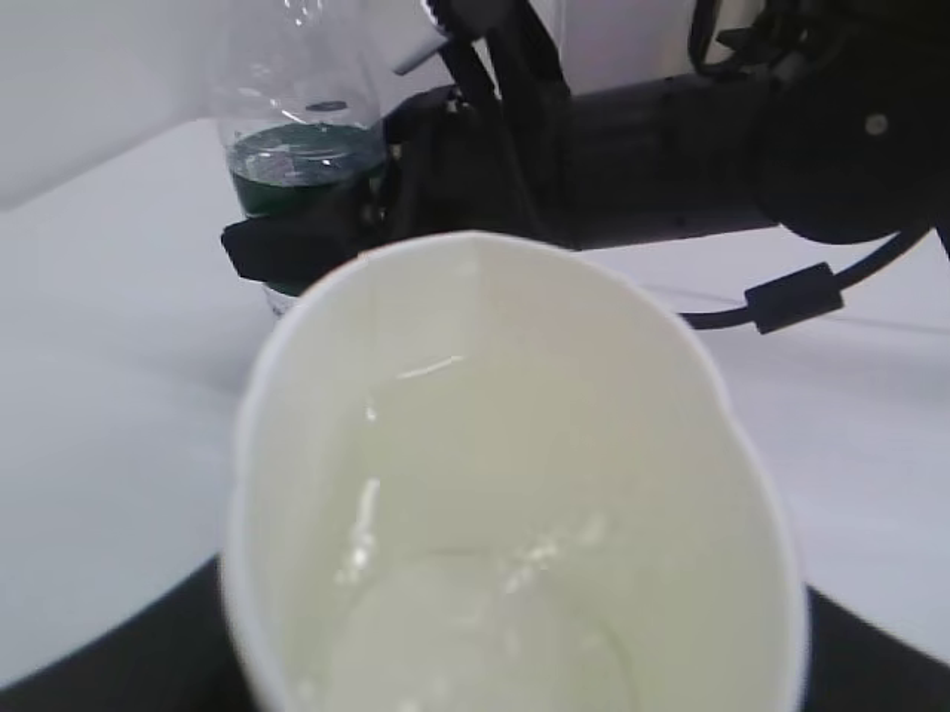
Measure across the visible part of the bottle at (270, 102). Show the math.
True size ≈ 5.3 cm
Endpoints: (217, 117), (368, 77)
Size in pixels = √((368 - 217)² + (117 - 77)²) = 156 px
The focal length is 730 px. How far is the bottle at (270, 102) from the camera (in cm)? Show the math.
Depth = focal length · true size / size in pixels = 730 · 5.3 / 156 = 24.8 cm
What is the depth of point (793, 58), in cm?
20.9
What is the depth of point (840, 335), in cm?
36.5
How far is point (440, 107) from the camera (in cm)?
23.7
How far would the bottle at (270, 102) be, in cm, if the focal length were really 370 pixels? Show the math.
Depth = focal length · true size / size in pixels = 370 · 5.3 / 156 = 12.6 cm
